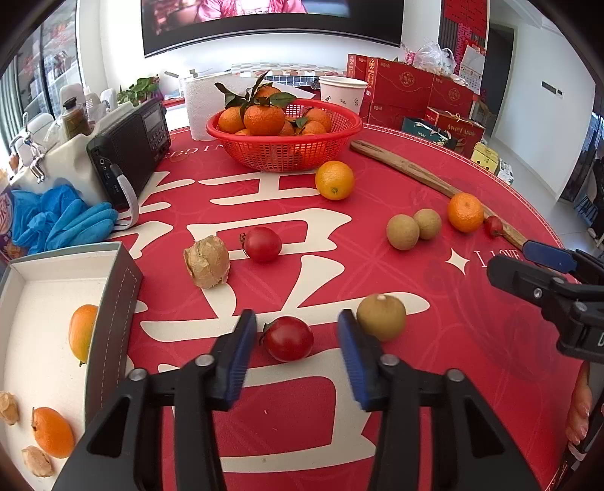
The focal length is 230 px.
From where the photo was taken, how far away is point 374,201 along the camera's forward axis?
0.20 meters

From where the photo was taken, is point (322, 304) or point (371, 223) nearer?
point (322, 304)

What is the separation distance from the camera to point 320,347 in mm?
117

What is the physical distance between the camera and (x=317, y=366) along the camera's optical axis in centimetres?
11.1

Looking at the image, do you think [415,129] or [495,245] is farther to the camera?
[415,129]

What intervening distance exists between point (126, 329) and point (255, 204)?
13.9 centimetres

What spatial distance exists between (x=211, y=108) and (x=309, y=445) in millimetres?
362

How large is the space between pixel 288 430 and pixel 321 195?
178 mm

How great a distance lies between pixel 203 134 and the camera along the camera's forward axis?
28.3 cm

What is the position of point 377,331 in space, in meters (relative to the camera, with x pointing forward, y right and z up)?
(0.103, 0.039, -0.035)

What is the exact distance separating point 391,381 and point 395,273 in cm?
9.6

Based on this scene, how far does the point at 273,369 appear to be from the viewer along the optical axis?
10.9cm

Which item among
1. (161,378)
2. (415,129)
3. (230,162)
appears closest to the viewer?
(161,378)

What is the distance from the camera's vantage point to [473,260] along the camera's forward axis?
0.16 m

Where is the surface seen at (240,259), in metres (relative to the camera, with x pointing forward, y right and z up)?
(0.154, -0.038, -0.001)

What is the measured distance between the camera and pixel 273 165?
0.678 feet

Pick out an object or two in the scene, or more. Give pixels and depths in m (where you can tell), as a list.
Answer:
- white box [45, 340]
- red basket [283, 151]: 0.185 m
- red tablecloth [448, 343]: 0.115 m
- papery husked fruit [207, 261]: 0.124 m

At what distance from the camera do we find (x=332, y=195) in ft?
0.59
